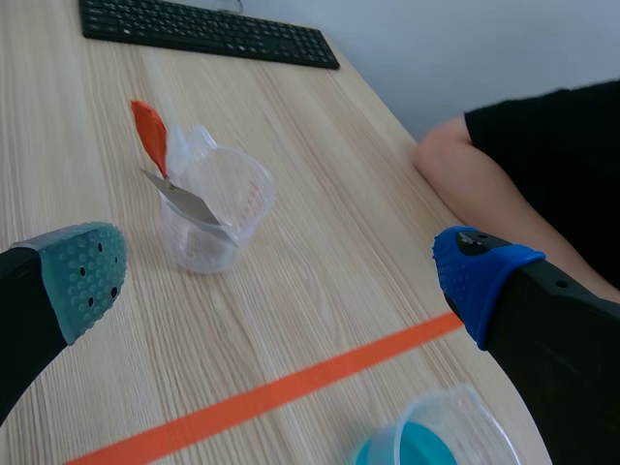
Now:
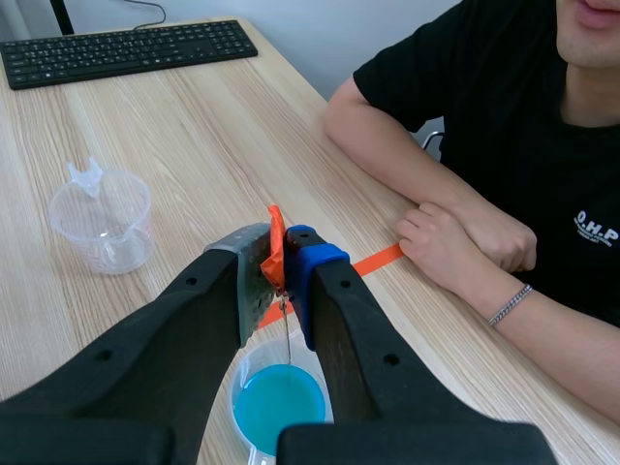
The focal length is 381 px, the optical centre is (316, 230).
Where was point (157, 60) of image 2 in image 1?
[241, 47]
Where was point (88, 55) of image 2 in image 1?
[171, 23]
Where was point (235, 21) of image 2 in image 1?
[319, 31]
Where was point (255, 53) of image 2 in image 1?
[336, 67]
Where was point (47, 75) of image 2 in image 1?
[126, 31]
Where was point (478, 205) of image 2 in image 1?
[584, 271]
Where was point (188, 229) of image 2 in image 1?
[277, 234]
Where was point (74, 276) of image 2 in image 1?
[146, 264]
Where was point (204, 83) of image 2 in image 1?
[288, 83]
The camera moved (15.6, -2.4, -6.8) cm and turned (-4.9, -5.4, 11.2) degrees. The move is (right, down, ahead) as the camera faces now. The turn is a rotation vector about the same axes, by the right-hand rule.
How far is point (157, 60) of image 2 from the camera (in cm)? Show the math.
Match in image 1: (241, 47)
Lens distortion: small
With the camera's turn undone = (241, 47) rotated by (4.9, 5.4, -11.2) degrees = (237, 25)
Shift in x = 237 - 157 = 80 px
Pixels from centre = 237 - 316 = -79 px
Depth = (focal length * move right - pixels from centre * move ahead) / shift = (381 * 15.6 - (-79) * (-6.8)) / 80 = (5943.6 - 537.2) / 80 = 5406.4 / 80 = 67.6 cm
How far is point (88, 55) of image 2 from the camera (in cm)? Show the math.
Match in image 1: (171, 23)
Lens distortion: small
With the camera's turn undone = (171, 23) rotated by (4.9, 5.4, -11.2) degrees = (164, 17)
Shift in x = 164 - 88 = 76 px
Pixels from centre = 164 - 316 = -152 px
Depth = (focal length * move right - pixels from centre * move ahead) / shift = (381 * 15.6 - (-152) * (-6.8)) / 76 = (5943.6 - 1033.6) / 76 = 4910 / 76 = 64.6 cm
